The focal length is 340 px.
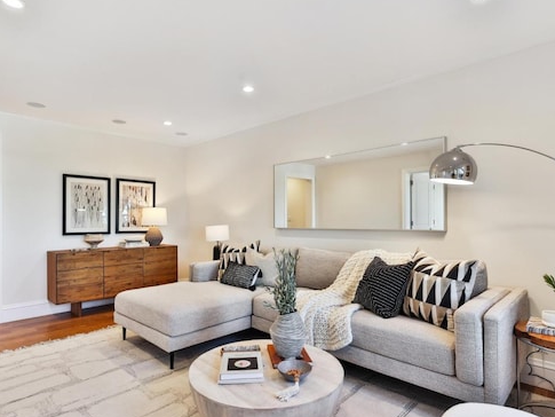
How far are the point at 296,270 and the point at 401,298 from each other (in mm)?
1309

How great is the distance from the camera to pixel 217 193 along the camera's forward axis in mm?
5131

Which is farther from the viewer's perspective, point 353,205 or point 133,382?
point 353,205

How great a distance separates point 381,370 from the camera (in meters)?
2.29

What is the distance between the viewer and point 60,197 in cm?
442

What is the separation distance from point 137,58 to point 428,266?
8.83ft

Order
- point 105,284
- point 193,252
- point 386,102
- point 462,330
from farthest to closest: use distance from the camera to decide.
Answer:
point 193,252
point 105,284
point 386,102
point 462,330

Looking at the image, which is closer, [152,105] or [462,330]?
[462,330]

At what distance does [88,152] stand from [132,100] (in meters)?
1.58

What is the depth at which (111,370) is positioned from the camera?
2612 millimetres

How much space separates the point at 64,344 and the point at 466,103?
4.16 meters

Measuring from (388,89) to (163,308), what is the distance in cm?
282

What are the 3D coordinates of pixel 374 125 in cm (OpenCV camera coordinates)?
(95, -81, 339)

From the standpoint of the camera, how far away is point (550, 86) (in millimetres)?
2455

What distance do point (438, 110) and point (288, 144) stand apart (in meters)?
1.73

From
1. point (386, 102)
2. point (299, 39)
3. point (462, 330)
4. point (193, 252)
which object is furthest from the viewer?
point (193, 252)

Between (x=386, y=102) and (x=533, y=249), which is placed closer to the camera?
(x=533, y=249)

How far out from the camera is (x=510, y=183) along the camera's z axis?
8.52 ft

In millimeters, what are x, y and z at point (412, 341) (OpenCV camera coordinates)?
(850, 843, 2149)

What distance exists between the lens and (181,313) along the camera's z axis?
2.69 meters

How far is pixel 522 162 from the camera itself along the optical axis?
8.38 ft

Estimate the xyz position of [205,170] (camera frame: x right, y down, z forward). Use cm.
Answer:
(-113, -60, 536)

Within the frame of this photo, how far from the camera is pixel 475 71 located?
2783 millimetres
